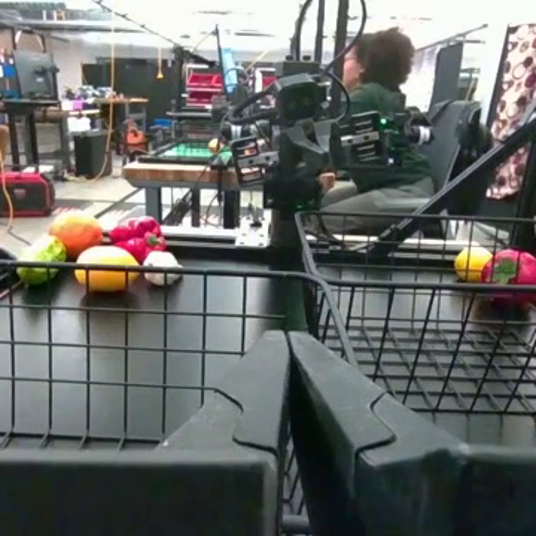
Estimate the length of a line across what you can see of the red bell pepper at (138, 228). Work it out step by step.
Physical size ≈ 7.7 cm
Edge pixels: (111, 234), (159, 224)
Size in pixels = √((159 − 111)² + (234 − 224)²) = 49 px
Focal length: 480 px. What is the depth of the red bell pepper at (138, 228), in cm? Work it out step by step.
Depth = focal length × physical size / size in pixels = 480 × 7.7 / 49 = 75.4 cm
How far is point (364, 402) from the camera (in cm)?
7.1
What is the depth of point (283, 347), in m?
0.09
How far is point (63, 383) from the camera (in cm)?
41.7
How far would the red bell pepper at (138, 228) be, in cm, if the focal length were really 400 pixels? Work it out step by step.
Depth = focal length × physical size / size in pixels = 400 × 7.7 / 49 = 62.9 cm
